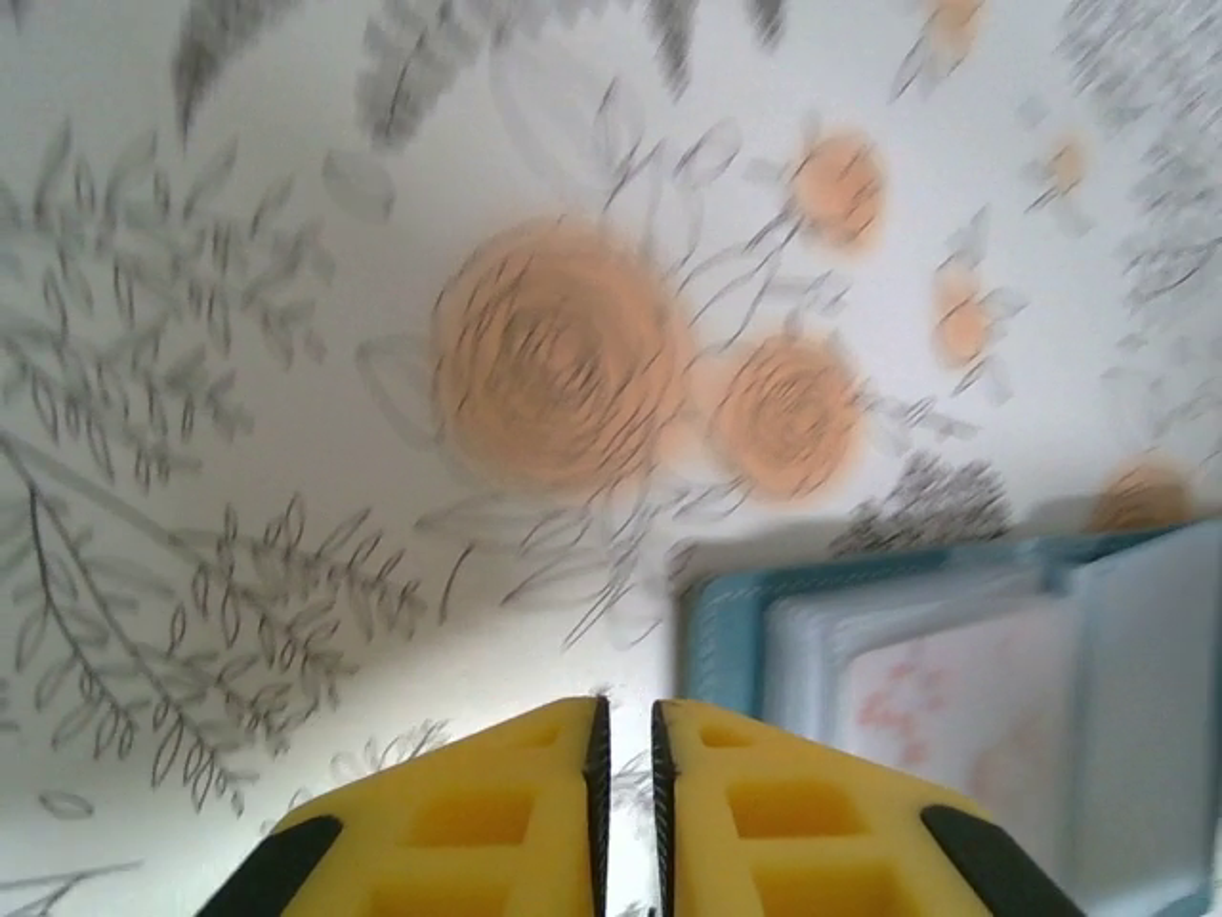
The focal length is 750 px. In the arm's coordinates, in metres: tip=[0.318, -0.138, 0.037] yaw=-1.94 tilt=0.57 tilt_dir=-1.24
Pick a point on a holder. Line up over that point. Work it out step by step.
Holder: at (955, 650)
Going straight down, the gripper lands at: (564, 669)
Gap right in the picture ≈ 0.067 m
Gap up in the picture ≈ -0.003 m
Picture right, in the arm's axes = (cos(yaw), sin(yaw)) = (cos(-1.94), sin(-1.94)) = (-0.361, -0.933)
Picture up, in the arm's axes = (-sin(yaw), cos(yaw)) = (0.933, -0.361)
Move = gap right · picture right + gap up · picture up = 0.067 · (-0.361, -0.933) + (-0.003) · (0.933, -0.361) = (-0.027, -0.061) m
Goal = tip + move = (0.318, -0.138) + (-0.027, -0.061) = (0.291, -0.199) m
Distance to move = √((-0.027)² + (-0.061)²) = 0.067 m
Lined up before moving (within 0.02 m)? 0.067 ≥ 0.02, so no
